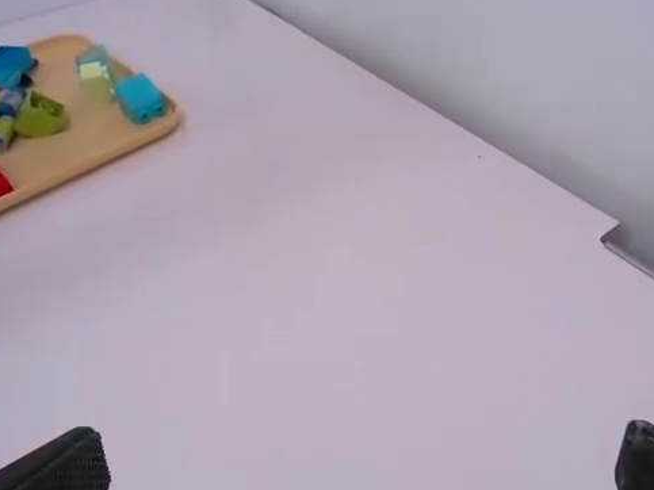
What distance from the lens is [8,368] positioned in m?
0.334

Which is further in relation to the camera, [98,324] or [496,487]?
[98,324]

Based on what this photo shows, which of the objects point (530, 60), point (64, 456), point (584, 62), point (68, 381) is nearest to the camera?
point (64, 456)

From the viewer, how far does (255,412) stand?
0.300 m

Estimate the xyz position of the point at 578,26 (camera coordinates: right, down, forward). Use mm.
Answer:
(181, -157, 373)

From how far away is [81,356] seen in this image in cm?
33.6

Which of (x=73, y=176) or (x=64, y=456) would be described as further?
(x=73, y=176)

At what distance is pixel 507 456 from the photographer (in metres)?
0.270

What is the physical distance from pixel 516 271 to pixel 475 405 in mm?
109

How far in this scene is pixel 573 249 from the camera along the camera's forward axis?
370 mm

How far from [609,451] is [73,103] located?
552 millimetres

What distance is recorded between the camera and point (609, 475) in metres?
0.258

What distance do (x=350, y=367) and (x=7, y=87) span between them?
465 millimetres

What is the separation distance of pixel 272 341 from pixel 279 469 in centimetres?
8.1

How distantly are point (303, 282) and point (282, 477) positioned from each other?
133 mm

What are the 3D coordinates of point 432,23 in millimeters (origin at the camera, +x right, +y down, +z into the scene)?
(98, -205, 492)

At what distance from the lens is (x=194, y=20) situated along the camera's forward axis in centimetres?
68.6

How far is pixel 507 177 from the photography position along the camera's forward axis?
430 mm

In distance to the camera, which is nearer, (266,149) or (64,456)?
(64,456)

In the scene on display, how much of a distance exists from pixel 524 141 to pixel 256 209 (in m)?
0.240

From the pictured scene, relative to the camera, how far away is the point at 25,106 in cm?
49.6

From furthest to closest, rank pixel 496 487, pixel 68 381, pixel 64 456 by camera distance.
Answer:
1. pixel 68 381
2. pixel 496 487
3. pixel 64 456

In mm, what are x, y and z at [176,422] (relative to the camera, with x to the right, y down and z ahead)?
(-84, 100, 299)
